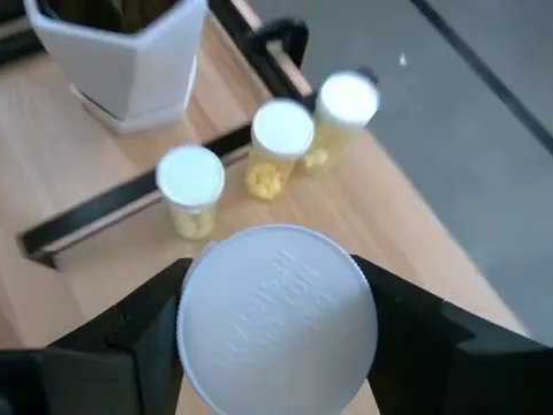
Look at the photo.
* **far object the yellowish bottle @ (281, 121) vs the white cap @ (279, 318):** The yellowish bottle
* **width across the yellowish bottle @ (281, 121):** 0.022 metres
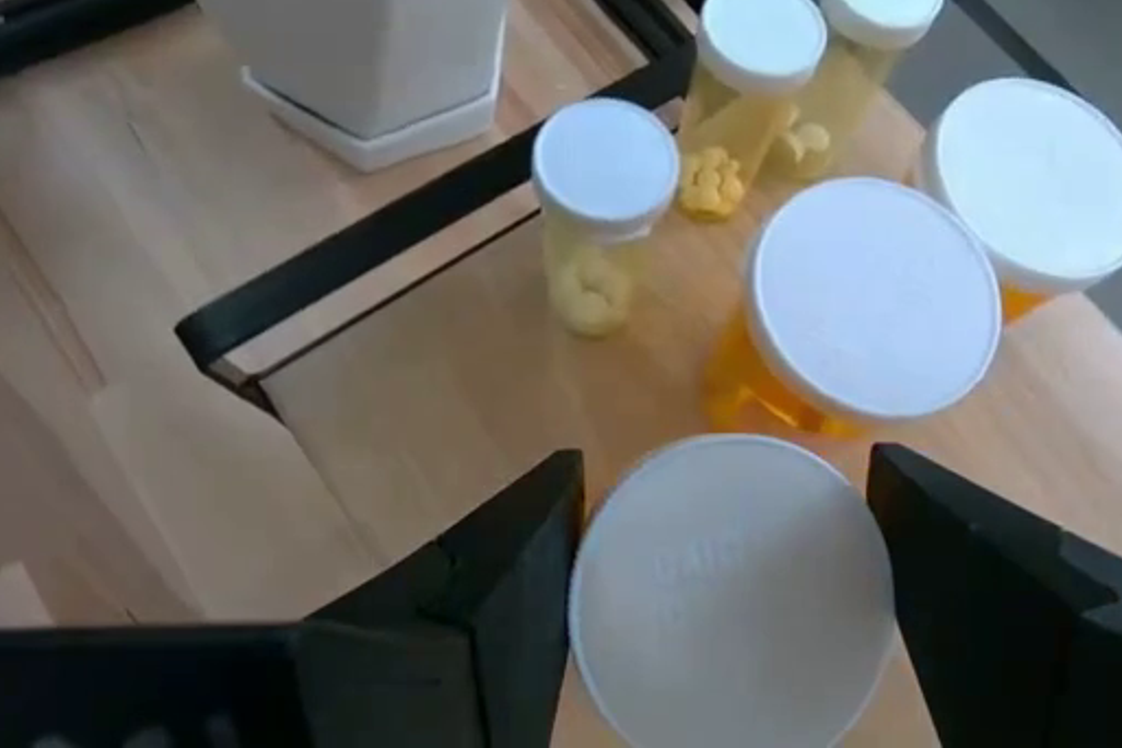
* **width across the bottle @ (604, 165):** 0.021 metres
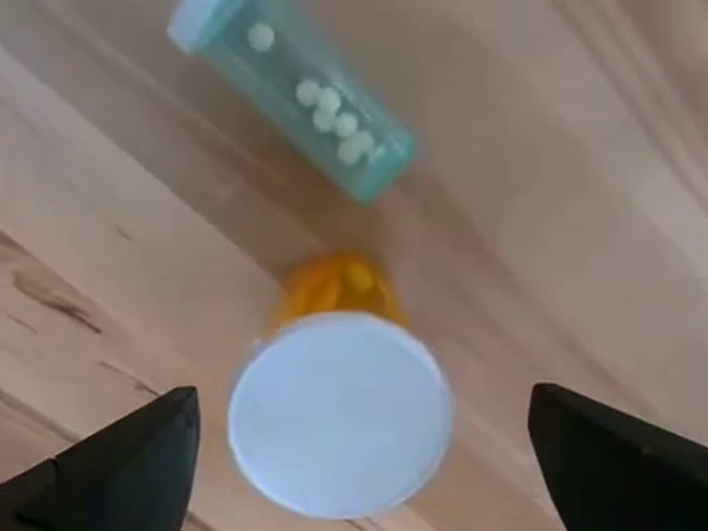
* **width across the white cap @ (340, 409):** 0.043 metres
